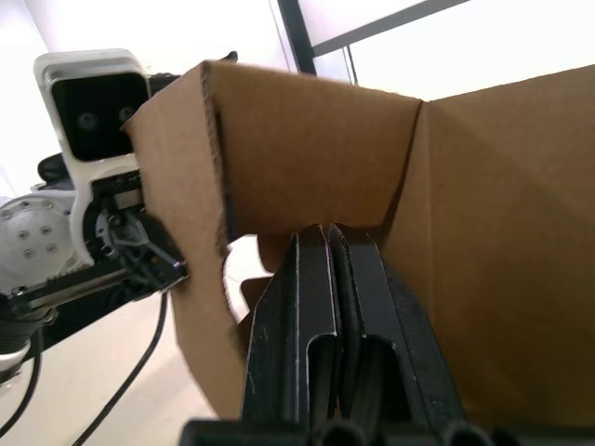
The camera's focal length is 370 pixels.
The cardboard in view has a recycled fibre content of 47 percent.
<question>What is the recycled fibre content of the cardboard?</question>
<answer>The cardboard has a recycled fibre content of 47 percent.</answer>
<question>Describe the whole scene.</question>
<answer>A brown cardboard box fills much of the view, with the dark fingers of a gripper reaching up in front of it. On the left is a white and black robot arm with cables hanging near it. The background is bright and pale, with dark frame bars at the top.</answer>
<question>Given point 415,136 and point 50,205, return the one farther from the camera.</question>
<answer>Point 50,205 is the farther one.</answer>
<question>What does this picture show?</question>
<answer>A black gripper is in front of a brown cardboard box, with part of another robot arm visible on the left.</answer>
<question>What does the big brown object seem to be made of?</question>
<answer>Brown cardboard</answer>
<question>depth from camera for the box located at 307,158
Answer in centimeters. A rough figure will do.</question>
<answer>10 cm.</answer>
